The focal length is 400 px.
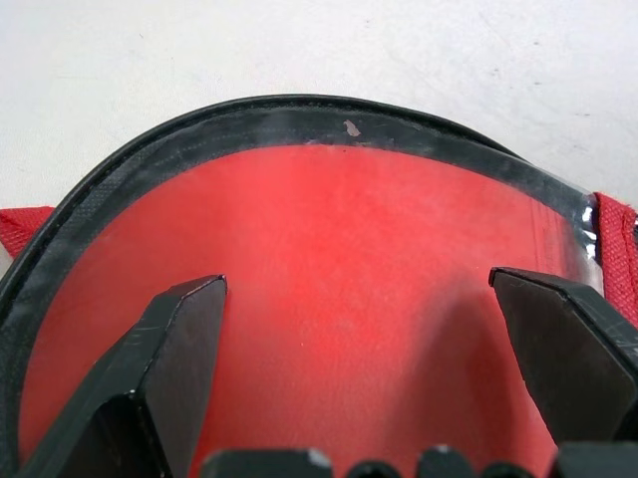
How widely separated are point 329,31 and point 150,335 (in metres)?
0.17

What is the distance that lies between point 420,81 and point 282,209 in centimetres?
9.6

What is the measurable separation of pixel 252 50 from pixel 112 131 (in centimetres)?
6.9

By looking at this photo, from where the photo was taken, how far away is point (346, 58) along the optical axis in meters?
0.17

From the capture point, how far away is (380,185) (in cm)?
12.7

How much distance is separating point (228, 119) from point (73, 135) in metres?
0.06

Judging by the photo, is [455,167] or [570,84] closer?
[455,167]

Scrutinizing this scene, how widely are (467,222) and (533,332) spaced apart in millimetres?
47

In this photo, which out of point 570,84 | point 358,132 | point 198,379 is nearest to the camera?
point 198,379

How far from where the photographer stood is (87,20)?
0.18 meters

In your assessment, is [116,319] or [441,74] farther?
[441,74]

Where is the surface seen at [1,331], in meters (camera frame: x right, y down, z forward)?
(-0.072, 0.020, 0.088)

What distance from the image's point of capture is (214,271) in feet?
0.35

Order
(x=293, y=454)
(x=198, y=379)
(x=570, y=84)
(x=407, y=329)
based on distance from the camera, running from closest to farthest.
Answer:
(x=293, y=454) < (x=198, y=379) < (x=407, y=329) < (x=570, y=84)

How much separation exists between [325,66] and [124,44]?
9.0 cm

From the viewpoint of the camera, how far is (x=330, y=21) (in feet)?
0.61

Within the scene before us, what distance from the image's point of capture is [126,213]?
0.366 ft

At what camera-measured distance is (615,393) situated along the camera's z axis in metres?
0.06

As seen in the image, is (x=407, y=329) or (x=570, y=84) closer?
(x=407, y=329)

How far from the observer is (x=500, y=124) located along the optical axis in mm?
161

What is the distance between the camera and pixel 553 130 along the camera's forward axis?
0.16 metres

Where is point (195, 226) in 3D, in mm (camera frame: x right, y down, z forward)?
(-36, -5, 114)

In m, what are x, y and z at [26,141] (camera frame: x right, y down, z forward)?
(-0.106, -0.037, 0.141)
